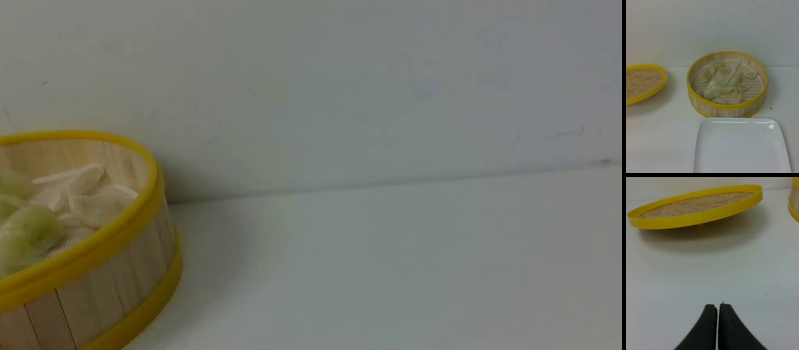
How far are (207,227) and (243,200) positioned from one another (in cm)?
5.1

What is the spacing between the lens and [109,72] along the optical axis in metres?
0.597

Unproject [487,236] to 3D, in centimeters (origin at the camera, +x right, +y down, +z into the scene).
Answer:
(12.8, 4.4, 52.0)

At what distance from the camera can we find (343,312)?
45.6cm

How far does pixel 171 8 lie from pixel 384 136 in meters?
0.195

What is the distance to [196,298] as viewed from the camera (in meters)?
0.497

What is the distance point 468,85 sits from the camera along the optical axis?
58.2 cm

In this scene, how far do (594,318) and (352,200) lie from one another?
241 mm

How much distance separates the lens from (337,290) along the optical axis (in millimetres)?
480

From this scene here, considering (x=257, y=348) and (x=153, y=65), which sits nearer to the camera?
(x=257, y=348)

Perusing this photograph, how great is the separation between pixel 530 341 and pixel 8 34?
0.453 meters

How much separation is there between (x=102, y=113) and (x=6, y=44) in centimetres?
8.7

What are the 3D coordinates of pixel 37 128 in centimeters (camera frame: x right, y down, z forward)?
(-22.7, -3.8, 62.3)

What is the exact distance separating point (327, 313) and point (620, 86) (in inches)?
11.96

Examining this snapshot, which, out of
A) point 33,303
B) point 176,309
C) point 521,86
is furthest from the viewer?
point 521,86

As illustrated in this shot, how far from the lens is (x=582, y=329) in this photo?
40.7cm

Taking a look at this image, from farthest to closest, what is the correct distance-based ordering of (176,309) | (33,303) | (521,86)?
(521,86), (176,309), (33,303)

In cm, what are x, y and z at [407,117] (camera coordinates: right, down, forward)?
(7.9, -4.7, 59.8)

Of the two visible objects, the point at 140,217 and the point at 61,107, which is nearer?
the point at 140,217

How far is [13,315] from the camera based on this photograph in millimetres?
402

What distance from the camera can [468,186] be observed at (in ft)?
1.972

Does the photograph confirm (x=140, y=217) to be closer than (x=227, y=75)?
Yes

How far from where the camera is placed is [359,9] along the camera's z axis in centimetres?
56.3
